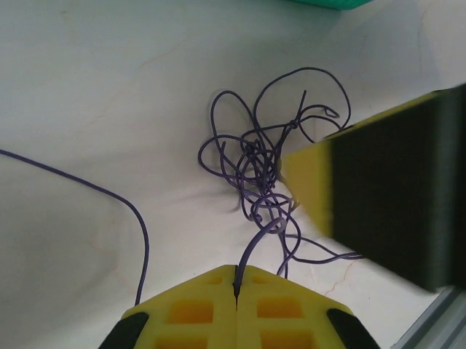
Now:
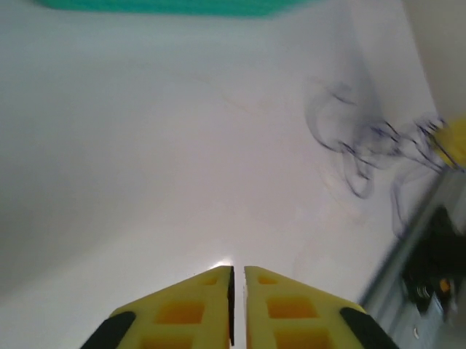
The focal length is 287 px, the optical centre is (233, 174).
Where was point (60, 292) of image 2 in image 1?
[154, 204]
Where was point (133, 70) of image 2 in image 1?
[231, 34]
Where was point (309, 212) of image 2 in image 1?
hidden
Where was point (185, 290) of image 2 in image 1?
on the gripper
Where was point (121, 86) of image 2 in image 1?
[220, 45]
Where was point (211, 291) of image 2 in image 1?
on the gripper
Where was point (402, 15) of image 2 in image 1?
out of view
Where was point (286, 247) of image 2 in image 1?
hidden
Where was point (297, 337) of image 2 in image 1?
on the gripper
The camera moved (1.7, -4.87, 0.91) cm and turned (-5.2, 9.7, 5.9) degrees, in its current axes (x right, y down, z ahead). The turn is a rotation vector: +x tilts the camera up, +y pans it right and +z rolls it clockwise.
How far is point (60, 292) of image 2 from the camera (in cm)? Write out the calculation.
Same point in image 1: (154, 204)
Lens distortion: small
With the camera's turn undone = (154, 204) rotated by (5.2, -9.7, -5.9) degrees = (102, 190)
Parallax in y = 190 - 292 = -102 px
Pixels from centre = 190 - 174 = 16 px
Depth = (focal length * move down - pixels from centre * move ahead) / parallax = (287 * (-4.87) - 16 * 0.91) / (-102) = (-1397.69 - 14.56) / (-102) = -1412.25 / (-102) = 13.8 cm
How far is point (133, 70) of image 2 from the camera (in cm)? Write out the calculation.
Same point in image 1: (231, 34)
Lens distortion: small
With the camera's turn undone = (231, 34) rotated by (5.2, -9.7, -5.9) degrees = (164, 0)
Parallax in y = 0 - 70 = -70 px
Pixels from centre = 0 - 174 = -174 px
Depth = (focal length * move down - pixels from centre * move ahead) / parallax = (287 * (-4.87) - (-174) * 0.91) / (-70) = (-1397.69 - (-158.34)) / (-70) = -1239.35 / (-70) = 17.7 cm
